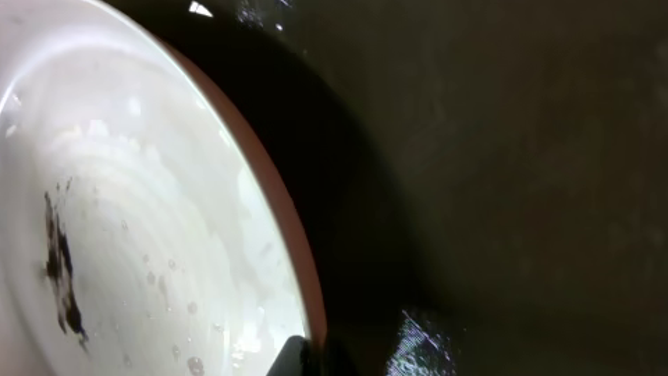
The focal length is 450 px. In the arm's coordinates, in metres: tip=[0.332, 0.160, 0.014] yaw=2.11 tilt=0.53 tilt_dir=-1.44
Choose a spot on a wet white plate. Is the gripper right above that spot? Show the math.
Wet white plate: pixel (93, 155)
Where the gripper would land: (355, 312)
Error right in the picture ≈ -0.089 m
Error up in the picture ≈ 0.034 m
Picture right, in the arm's axes = (cos(yaw), sin(yaw)) = (cos(2.11), sin(2.11)) = (-0.513, 0.858)
Picture up, in the arm's axes = (-sin(yaw), cos(yaw)) = (-0.858, -0.513)
Move = error right × picture right + error up × picture up = -0.089 × (-0.513, 0.858) + 0.034 × (-0.858, -0.513) = (0.016, -0.094) m
New position = tip + move = (0.332, 0.160) + (0.016, -0.094) = (0.348, 0.066) m
Distance to move = √(0.016² + (-0.094)²) = 0.095 m
Lined up (within 0.02 m)? 0.095 ≥ 0.02, so no
